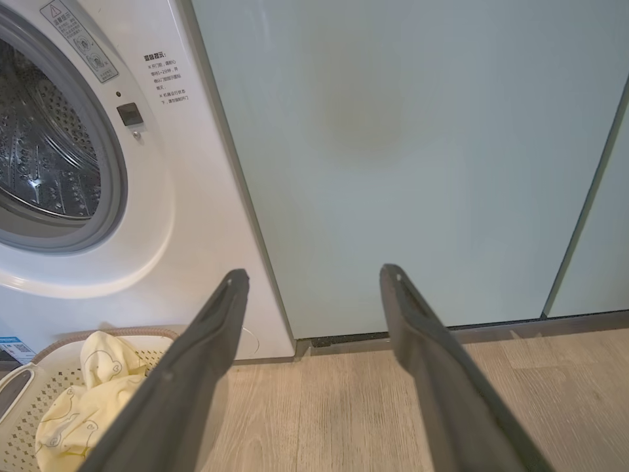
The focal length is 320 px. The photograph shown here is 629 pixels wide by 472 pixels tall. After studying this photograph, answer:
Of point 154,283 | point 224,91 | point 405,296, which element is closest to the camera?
point 405,296

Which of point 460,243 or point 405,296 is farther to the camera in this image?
point 460,243

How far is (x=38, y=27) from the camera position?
291 mm

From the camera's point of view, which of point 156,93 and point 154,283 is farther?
point 154,283

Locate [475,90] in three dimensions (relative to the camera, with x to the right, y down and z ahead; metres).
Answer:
(0.158, -0.143, 0.312)

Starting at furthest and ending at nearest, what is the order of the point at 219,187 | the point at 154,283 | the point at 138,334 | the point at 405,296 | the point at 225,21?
the point at 138,334 → the point at 154,283 → the point at 219,187 → the point at 225,21 → the point at 405,296

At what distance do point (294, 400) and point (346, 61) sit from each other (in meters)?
0.517

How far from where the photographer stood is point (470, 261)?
1.456 feet

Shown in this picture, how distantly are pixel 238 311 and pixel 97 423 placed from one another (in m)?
0.521

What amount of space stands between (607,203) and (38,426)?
2.906ft

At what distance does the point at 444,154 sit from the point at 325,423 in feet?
1.454

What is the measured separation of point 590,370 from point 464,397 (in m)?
0.667

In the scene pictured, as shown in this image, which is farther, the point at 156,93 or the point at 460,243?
the point at 460,243

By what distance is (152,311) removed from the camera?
51.6 cm

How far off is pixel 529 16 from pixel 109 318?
68.5cm

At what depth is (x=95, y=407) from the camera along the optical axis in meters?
0.458

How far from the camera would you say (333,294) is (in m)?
0.483

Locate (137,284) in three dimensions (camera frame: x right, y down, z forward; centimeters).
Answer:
(-26.9, 7.5, 48.2)

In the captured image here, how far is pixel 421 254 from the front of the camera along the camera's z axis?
43.6cm

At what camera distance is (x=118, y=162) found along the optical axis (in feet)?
1.234

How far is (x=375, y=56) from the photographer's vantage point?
11.59 inches

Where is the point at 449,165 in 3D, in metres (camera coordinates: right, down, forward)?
(0.151, -0.079, 0.360)

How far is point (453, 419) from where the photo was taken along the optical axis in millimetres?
63
